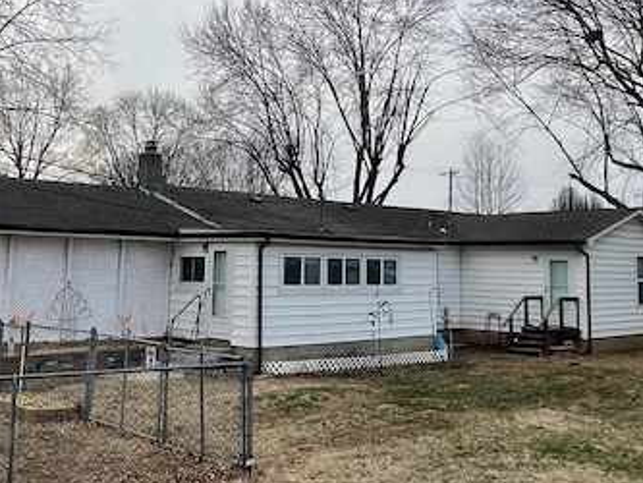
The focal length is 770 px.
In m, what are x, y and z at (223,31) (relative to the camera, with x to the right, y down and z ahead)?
(-4.48, -9.53, 34.11)

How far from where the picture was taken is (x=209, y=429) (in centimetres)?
979

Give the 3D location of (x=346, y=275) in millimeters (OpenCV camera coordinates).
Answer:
(540, 707, 16656)

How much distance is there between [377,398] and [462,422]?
7.66 feet

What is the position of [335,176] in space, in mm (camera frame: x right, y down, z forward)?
(657, -3198, 37333)

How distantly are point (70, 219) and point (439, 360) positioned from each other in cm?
874

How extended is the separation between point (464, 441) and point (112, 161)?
3902cm

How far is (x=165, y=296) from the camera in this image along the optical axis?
17021mm

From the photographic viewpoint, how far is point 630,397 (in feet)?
41.7

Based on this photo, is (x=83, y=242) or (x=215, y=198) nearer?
(x=83, y=242)

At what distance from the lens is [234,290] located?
15.5 meters

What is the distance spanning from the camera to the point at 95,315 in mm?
15878

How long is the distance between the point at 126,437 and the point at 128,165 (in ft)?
122

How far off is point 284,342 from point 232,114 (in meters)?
21.6

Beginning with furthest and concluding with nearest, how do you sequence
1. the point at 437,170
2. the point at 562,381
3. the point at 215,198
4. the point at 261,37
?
the point at 437,170 → the point at 261,37 → the point at 215,198 → the point at 562,381

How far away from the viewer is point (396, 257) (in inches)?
695

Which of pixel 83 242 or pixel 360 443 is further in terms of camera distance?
pixel 83 242

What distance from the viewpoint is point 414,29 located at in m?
33.1

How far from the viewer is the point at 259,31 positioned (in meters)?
33.9

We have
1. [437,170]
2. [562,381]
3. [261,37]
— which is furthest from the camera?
[437,170]

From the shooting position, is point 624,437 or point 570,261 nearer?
point 624,437

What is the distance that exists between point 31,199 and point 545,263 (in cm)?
1285

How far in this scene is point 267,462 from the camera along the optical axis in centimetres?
823
